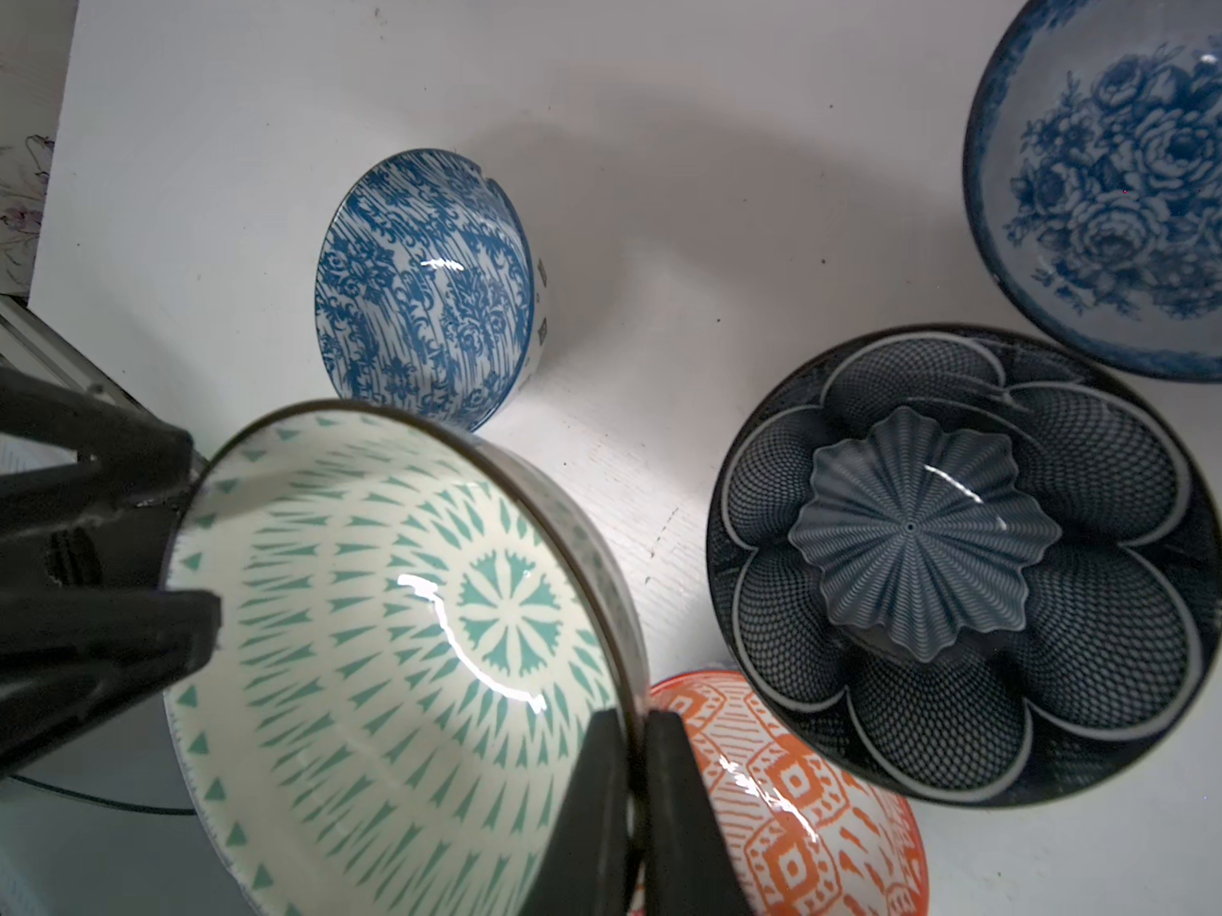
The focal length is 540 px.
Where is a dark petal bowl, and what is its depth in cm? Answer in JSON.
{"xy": [966, 563], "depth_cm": 16.7}
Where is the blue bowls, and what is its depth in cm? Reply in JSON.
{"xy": [428, 288], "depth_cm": 27.7}
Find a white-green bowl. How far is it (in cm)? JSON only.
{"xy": [395, 639], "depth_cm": 15.0}
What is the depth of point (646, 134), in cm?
24.5
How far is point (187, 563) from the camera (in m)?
0.116
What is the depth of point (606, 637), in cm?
8.1
